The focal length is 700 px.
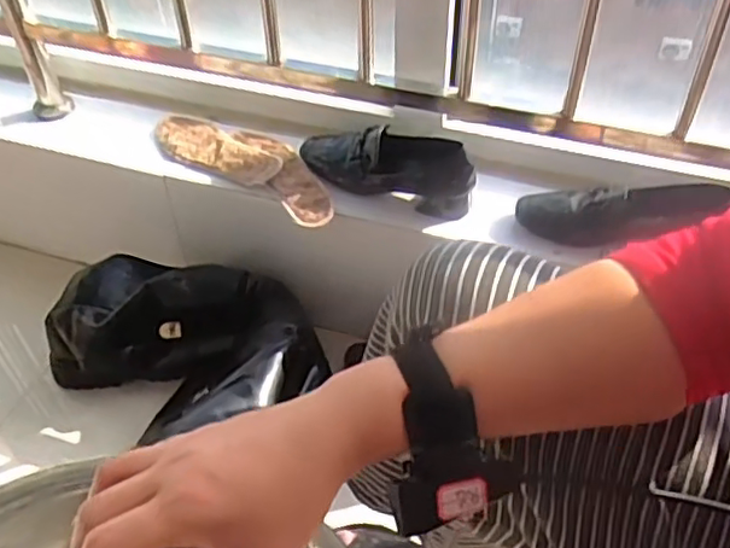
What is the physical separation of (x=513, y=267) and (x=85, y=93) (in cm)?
97.0

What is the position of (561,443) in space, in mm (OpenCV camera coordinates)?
(113, 97, 398)

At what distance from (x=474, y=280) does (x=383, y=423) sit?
0.121m

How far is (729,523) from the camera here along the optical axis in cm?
39.0

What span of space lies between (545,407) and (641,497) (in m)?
0.097

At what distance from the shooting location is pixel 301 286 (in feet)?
3.439

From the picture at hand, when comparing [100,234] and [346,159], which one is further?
[100,234]

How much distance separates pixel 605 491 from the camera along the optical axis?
0.401 m

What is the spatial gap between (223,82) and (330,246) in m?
0.326

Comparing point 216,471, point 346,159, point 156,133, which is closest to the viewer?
point 216,471

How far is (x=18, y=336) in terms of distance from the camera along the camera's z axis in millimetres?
1698

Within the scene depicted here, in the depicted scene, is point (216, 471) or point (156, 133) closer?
point (216, 471)

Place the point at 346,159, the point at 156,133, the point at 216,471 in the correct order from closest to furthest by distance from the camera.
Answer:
the point at 216,471 → the point at 346,159 → the point at 156,133

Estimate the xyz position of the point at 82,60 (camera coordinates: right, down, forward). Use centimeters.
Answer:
(-45.2, -34.2, 114.0)

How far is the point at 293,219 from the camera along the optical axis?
3.088 feet

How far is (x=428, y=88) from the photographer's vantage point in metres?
0.876

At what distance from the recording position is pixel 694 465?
399 millimetres

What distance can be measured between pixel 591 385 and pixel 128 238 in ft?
3.087

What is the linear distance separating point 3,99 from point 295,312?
2.046 ft

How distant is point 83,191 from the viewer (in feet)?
3.691

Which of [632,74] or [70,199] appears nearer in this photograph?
[632,74]

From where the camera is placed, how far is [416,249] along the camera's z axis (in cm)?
92.7

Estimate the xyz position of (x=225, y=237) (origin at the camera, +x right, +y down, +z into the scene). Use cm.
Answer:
(-20.5, -5.4, 103.7)
